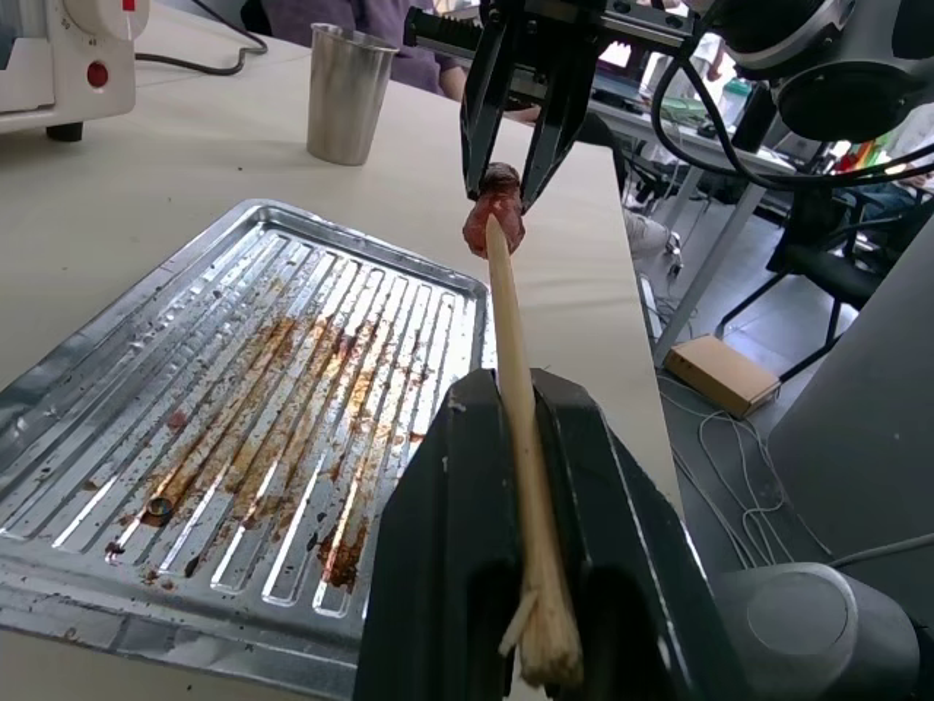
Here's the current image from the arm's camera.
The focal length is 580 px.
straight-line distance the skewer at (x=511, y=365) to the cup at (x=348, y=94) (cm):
39.9
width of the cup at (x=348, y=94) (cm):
5.4
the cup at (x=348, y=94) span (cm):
10.1
